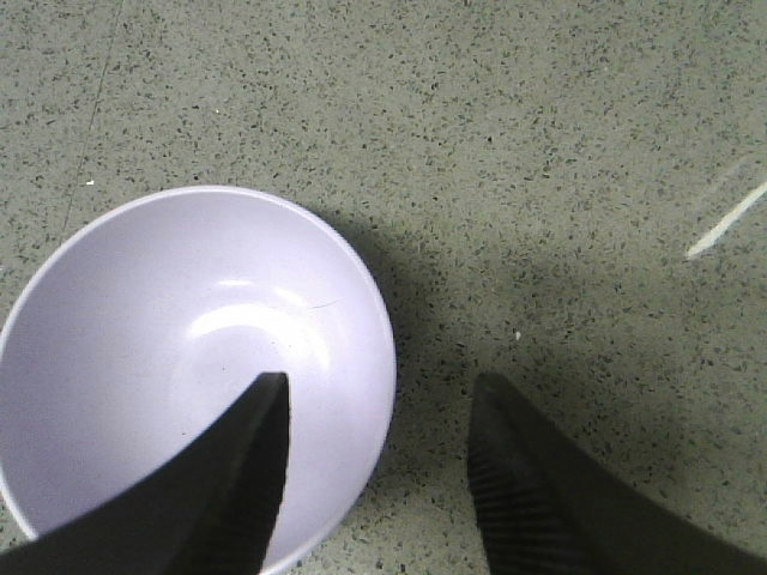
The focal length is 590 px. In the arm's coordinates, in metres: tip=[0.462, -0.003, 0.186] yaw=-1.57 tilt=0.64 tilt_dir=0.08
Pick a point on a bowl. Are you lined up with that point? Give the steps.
Bowl: at (200, 288)
Spot straight below the gripper: (391, 423)
Error right in the picture ≈ -0.080 m
Error up in the picture ≈ 0.053 m
Picture right, in the arm's axes = (cos(yaw), sin(yaw)) = (cos(-1.57), sin(-1.57)) = (0.001, -1.000)
Picture up, in the arm's axes = (-sin(yaw), cos(yaw)) = (1.000, 0.001)
Move = error right * picture right + error up * picture up = -0.080 * (0.001, -1.000) + 0.053 * (1.000, 0.001) = (0.053, 0.080) m
New position = tip + move = (0.462, -0.003) + (0.053, 0.080) = (0.515, 0.077) m
Length of the move = sqrt(0.053^2 + 0.080^2) = 0.096 m
Lined up (within 0.02 m)? 0.096 >= 0.02, so no
